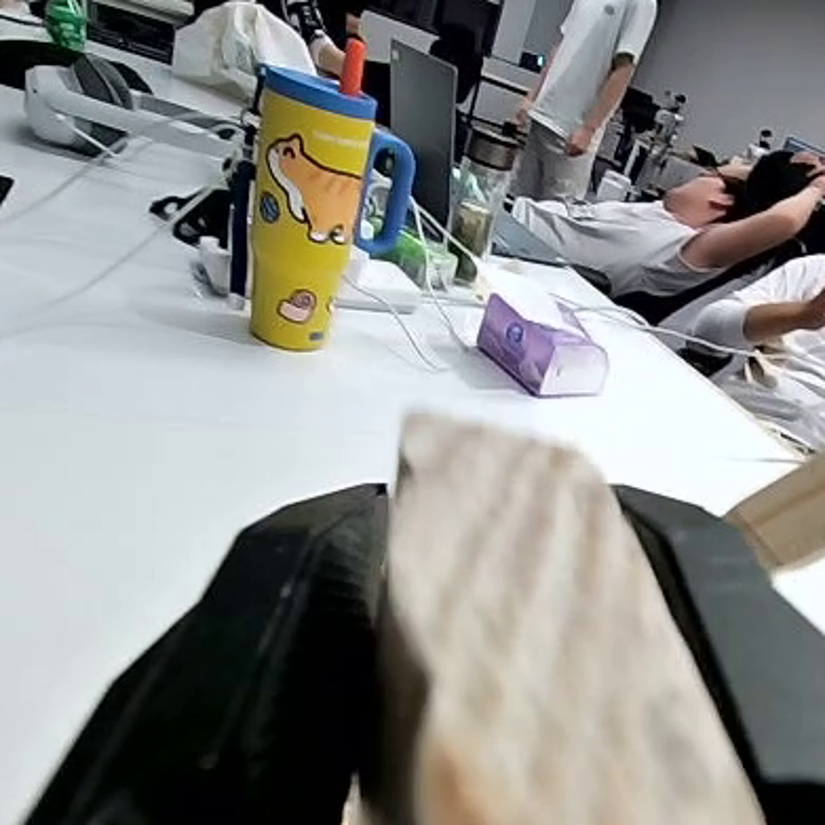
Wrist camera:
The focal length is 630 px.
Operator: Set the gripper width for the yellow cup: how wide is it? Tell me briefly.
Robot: About 13.7 centimeters across.
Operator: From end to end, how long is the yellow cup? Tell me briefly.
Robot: Approximately 20.7 centimeters.
